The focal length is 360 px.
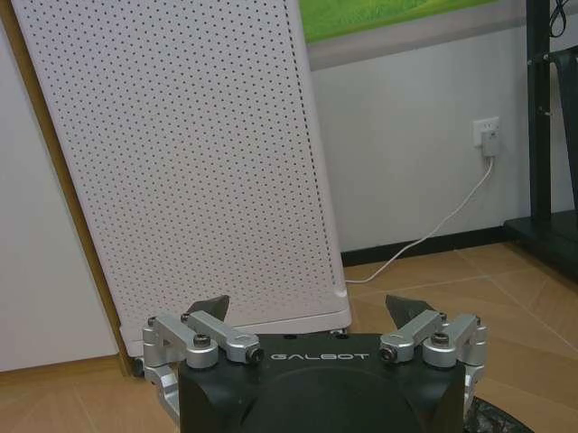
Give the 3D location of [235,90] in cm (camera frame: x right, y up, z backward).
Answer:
(-10.9, 25.9, -70.1)

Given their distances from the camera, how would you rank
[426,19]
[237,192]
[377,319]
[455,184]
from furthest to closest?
[455,184] > [426,19] > [377,319] > [237,192]

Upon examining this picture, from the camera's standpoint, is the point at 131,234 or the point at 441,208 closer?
the point at 131,234

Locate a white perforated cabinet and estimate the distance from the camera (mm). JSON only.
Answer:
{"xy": [181, 161], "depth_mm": 744}

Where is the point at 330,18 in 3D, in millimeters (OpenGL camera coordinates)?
(125, 631, -1098)

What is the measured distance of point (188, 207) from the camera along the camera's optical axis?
768mm

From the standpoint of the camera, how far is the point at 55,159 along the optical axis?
0.759 metres

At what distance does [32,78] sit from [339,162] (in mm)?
853

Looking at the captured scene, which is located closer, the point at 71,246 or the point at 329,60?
the point at 71,246

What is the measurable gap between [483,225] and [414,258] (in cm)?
26.4

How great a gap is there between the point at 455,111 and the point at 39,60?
3.709 feet

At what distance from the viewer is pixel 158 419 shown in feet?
2.391

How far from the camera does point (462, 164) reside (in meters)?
1.192

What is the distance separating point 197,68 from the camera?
0.694m

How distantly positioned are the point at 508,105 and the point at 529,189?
294 millimetres

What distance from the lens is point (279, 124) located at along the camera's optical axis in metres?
0.713

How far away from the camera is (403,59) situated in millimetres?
1118

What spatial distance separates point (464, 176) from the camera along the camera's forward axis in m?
1.201
